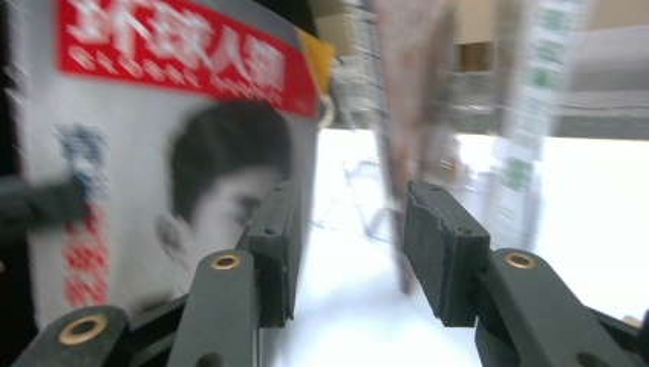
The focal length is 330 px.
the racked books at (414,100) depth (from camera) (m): 0.214
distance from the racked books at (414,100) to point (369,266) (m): 0.197
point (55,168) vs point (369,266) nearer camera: point (55,168)
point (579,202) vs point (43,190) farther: point (579,202)
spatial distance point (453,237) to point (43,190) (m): 0.186
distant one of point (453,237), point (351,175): point (351,175)
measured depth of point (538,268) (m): 0.064
